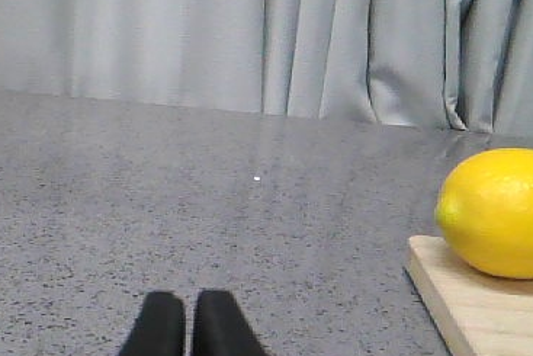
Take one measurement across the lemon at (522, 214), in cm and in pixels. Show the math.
Actual size ≈ 6.4 cm
Opposite edges: (522, 148), (522, 278)
Size in pixels = 278 − 148 = 130 px
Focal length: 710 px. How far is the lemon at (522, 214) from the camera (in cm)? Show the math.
Depth = focal length × actual size / size in pixels = 710 × 6.4 / 130 = 35.0 cm
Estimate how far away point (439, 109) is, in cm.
71.8
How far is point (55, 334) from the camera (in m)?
0.314
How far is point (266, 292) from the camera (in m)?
0.367
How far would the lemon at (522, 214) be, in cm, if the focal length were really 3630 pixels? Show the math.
Depth = focal length × actual size / size in pixels = 3630 × 6.4 / 130 = 178.7 cm
